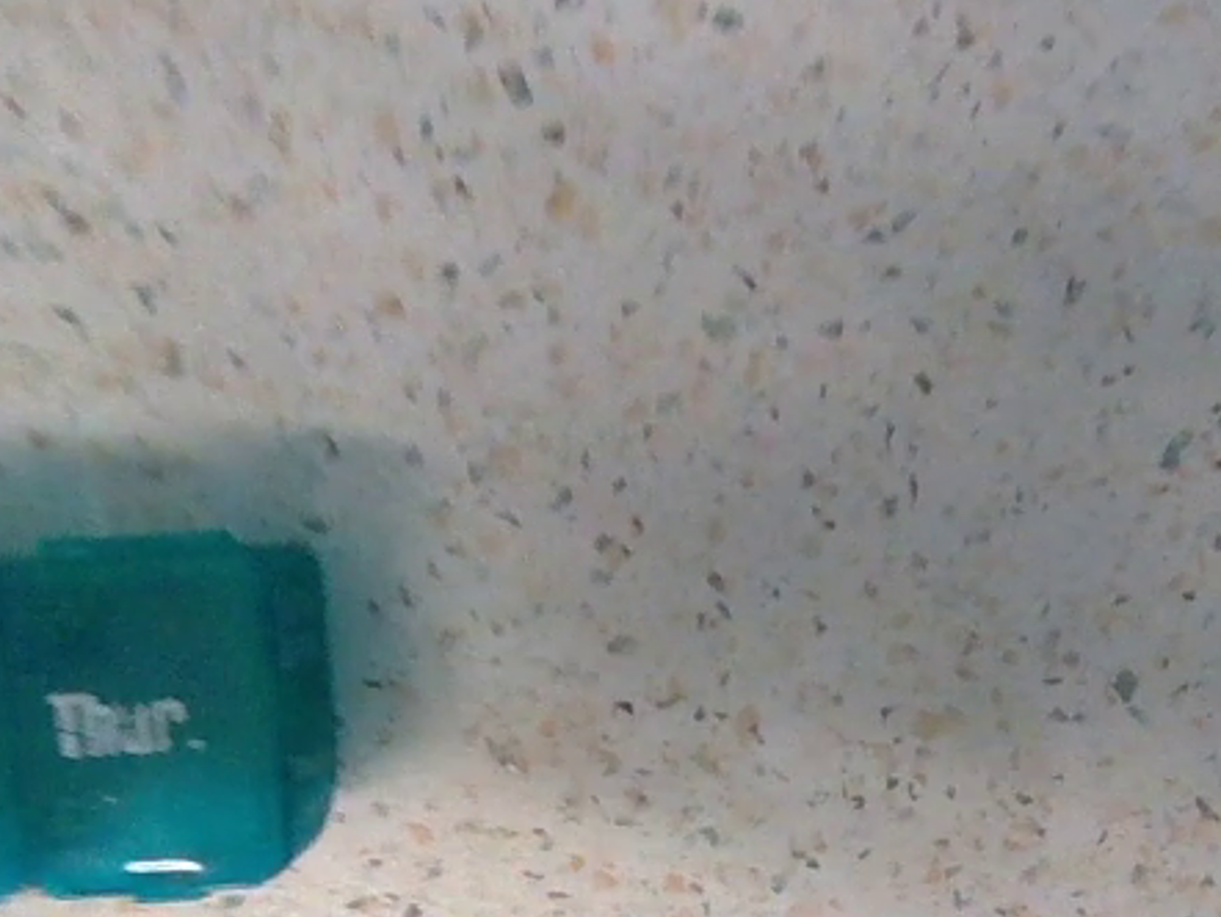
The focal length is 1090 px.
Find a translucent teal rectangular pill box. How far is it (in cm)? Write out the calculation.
Pixel: (106, 722)
Opposite edges: (86, 542), (107, 893)
Apparent span = sqrt((107 - 86)^2 + (893 - 542)^2) = 352 px
Real span ≈ 4.0 cm
Depth = focal length * real span / apparent span = 1090 * 4.0 / 352 = 12.4 cm
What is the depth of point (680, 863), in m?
0.145
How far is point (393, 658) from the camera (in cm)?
14.2
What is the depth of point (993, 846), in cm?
14.7
